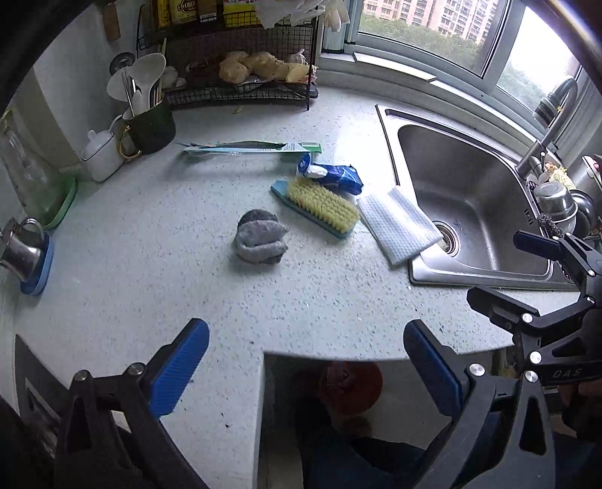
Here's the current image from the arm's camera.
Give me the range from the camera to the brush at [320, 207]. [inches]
9.9 in
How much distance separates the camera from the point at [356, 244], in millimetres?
263 mm
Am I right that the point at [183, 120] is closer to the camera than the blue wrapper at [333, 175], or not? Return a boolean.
false
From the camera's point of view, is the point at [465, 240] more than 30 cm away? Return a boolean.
true
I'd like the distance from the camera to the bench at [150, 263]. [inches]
9.3 in
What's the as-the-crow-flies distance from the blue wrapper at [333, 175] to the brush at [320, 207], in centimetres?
4.5 cm
